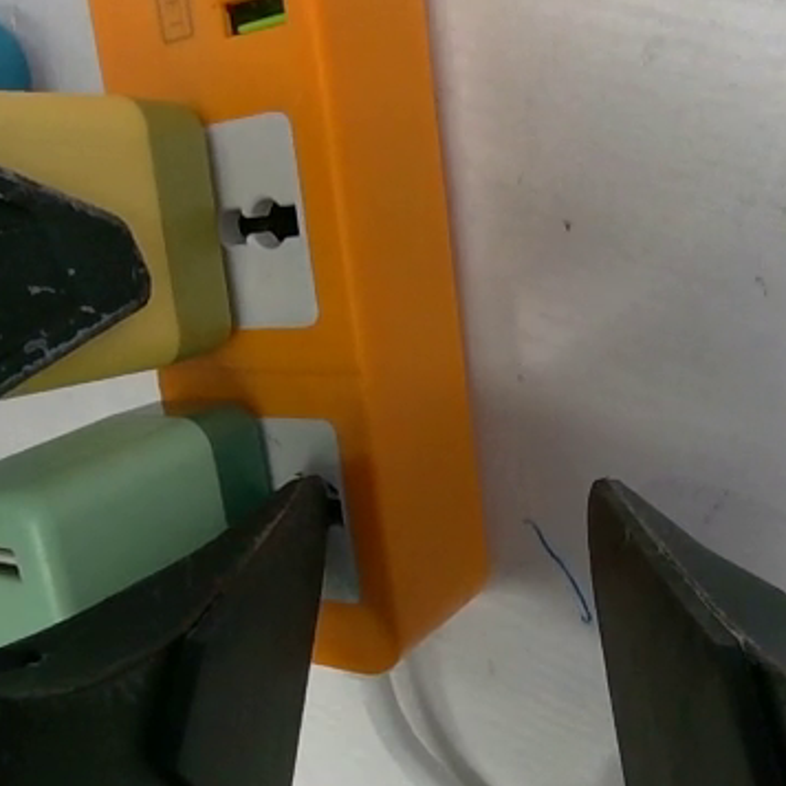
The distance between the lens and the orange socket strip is 139 millimeters.
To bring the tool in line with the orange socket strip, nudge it left.
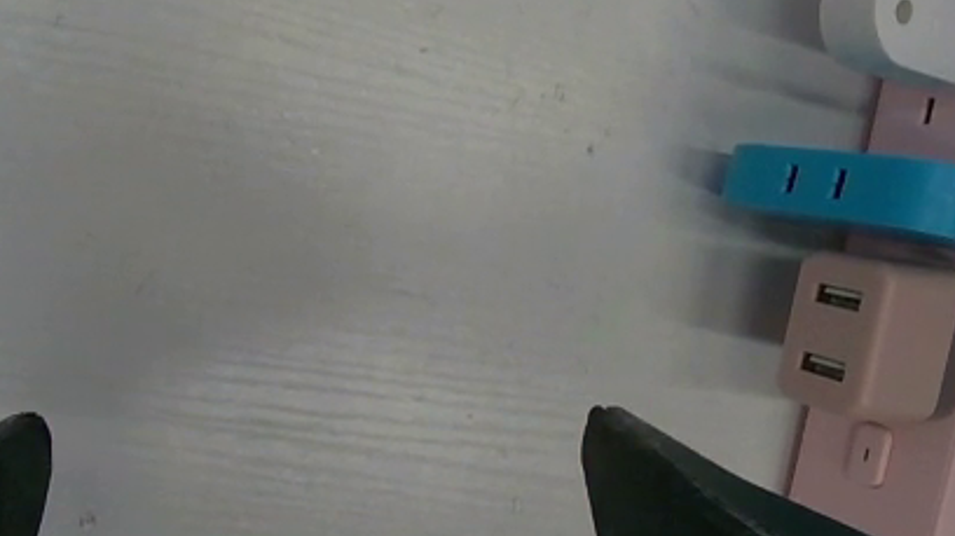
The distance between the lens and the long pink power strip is 253 millimeters.
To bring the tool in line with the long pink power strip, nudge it right.
